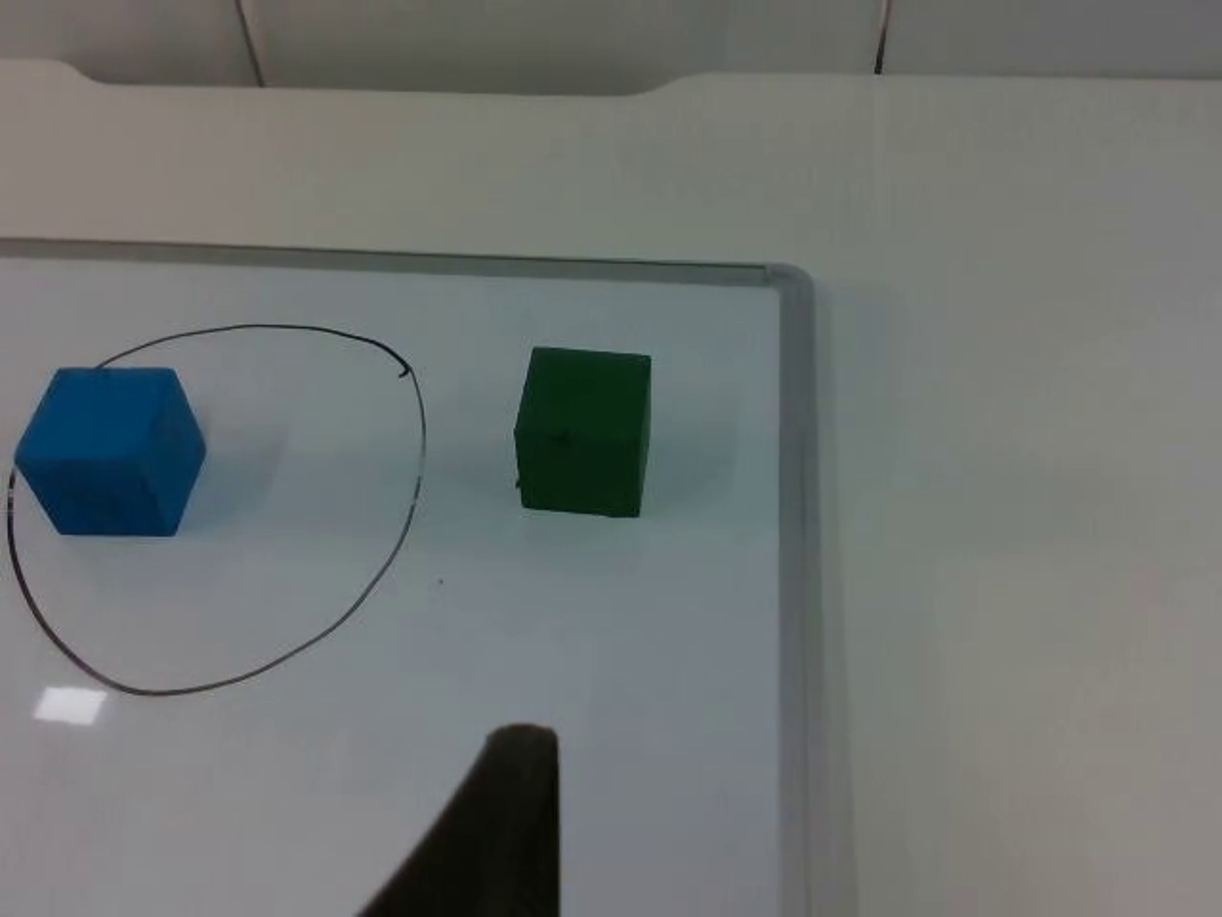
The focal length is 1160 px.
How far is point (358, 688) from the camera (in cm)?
43.5
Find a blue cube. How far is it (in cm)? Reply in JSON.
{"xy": [107, 453], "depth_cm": 44.9}
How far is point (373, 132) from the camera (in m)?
0.69
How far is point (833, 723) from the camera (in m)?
0.42
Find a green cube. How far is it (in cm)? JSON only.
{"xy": [583, 430], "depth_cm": 44.9}
